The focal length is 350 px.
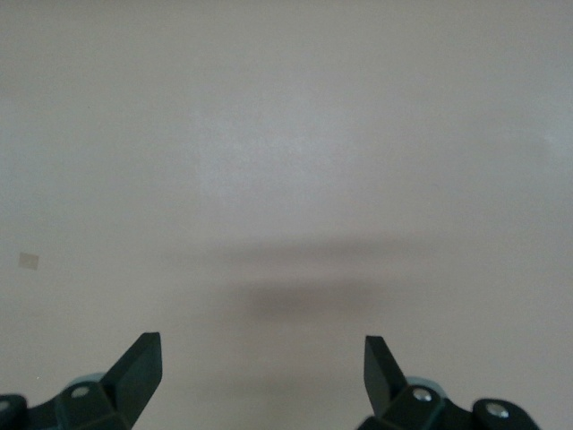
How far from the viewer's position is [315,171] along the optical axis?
0.539m

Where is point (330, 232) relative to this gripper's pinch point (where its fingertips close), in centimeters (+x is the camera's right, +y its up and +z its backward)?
(7.7, 3.4, -38.2)

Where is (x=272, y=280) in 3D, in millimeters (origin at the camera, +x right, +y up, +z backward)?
(-26, -102, -550)

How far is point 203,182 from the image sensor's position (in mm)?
538

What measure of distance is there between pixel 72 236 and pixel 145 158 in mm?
170

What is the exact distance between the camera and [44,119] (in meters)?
0.528

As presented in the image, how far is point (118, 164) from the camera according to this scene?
534 millimetres

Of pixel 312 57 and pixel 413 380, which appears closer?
pixel 312 57

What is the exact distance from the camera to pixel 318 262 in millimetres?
549

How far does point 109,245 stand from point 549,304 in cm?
71.4

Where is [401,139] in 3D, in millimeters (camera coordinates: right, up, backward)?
(175, 120, -536)

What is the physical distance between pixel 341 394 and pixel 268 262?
0.251 m

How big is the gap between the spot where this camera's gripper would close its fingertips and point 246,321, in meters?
0.410

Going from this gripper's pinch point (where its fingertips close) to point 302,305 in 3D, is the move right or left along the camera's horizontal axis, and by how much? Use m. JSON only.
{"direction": "right", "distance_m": 0.032}

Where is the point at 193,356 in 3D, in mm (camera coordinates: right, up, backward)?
(-154, -228, -559)

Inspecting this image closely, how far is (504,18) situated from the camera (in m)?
0.524

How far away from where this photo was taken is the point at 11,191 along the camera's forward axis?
1.759ft

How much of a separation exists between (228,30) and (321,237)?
0.348 metres

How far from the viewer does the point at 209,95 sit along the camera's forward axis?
0.528m

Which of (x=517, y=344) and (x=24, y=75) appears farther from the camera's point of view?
(x=517, y=344)

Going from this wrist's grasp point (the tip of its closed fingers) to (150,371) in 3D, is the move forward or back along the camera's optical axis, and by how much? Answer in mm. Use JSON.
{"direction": "back", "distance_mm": 24}

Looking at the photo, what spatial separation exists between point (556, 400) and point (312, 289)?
44.8 cm

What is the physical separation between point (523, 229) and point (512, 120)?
6.84 inches

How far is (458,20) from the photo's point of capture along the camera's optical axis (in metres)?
0.524
